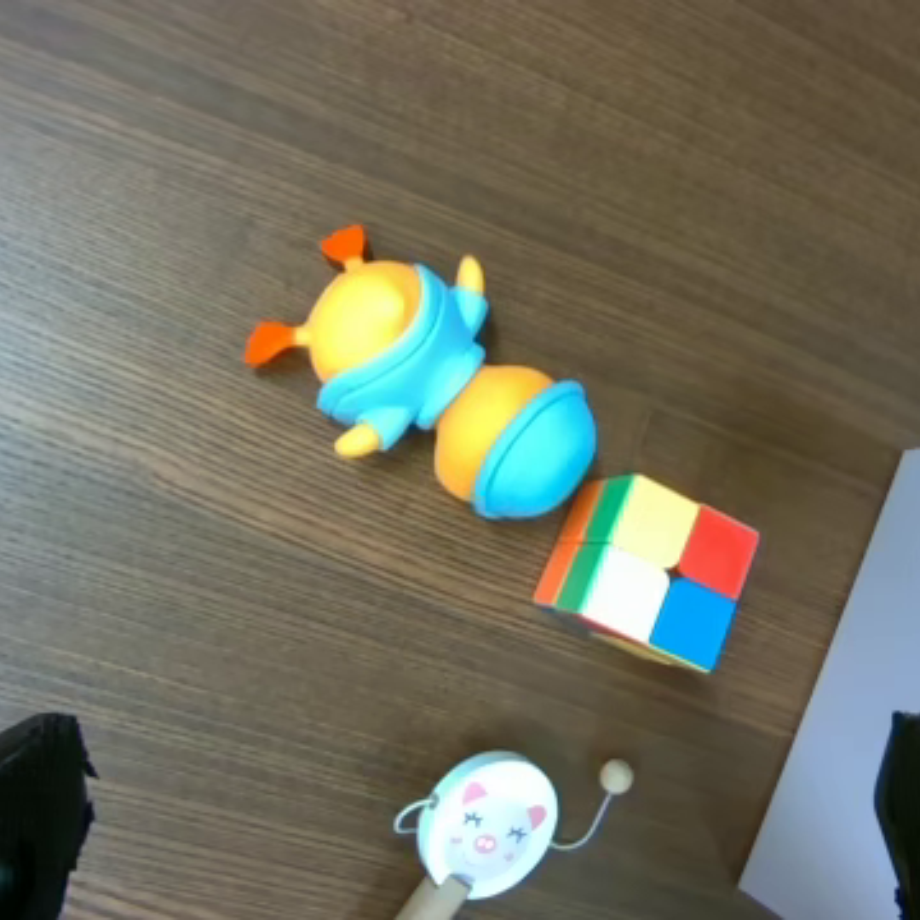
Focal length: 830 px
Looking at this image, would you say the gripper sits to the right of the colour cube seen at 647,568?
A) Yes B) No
B
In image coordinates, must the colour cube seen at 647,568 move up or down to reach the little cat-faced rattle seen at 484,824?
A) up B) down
B
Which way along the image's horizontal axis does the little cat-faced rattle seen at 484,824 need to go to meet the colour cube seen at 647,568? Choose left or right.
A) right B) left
A
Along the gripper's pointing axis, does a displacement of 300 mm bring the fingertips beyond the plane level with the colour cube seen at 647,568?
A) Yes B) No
A
